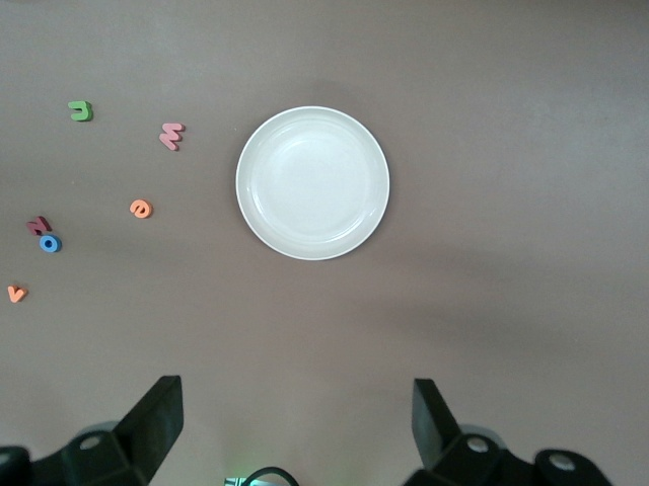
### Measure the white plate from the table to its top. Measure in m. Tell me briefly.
It's 0.020 m tall.

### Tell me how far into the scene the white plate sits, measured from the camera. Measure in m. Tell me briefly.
It's roughly 0.522 m from the lens.

